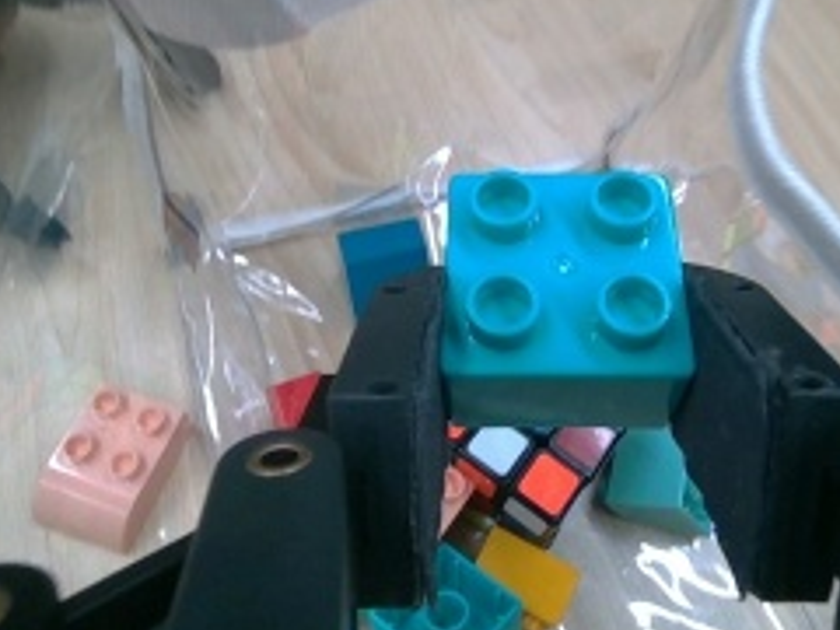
How wide does the hand have to open to take the peach-pink block near (106, 474)?
a: 3.4 cm b: 5.2 cm
a
Let me know the depth of the peach-pink block near (106, 474).
a: 11.6 cm b: 24.5 cm
b
